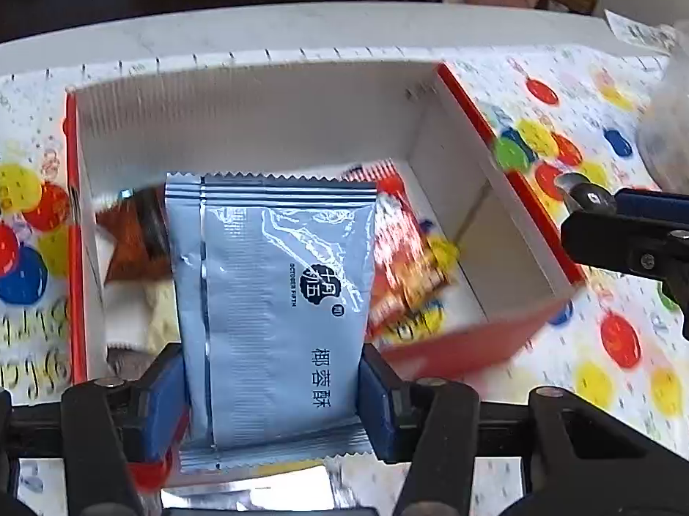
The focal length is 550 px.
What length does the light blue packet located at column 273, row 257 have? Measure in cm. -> 7.9 cm
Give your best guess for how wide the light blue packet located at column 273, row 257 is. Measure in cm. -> 4.9 cm
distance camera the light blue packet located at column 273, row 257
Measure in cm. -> 14.4 cm
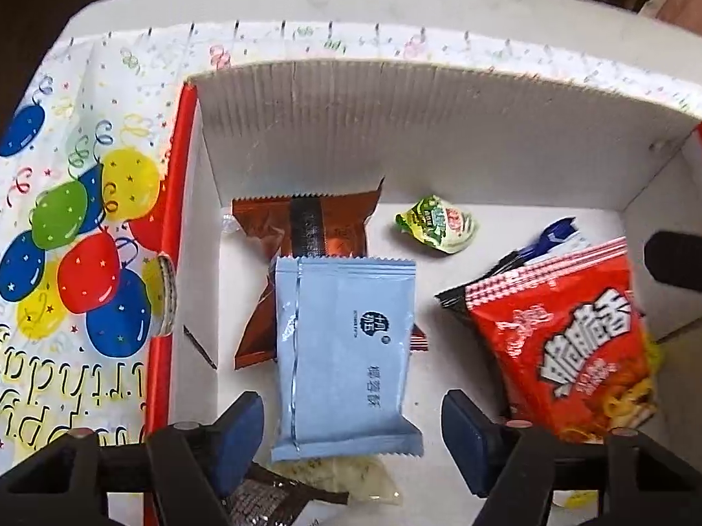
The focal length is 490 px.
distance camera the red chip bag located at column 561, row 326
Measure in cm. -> 21.3 cm
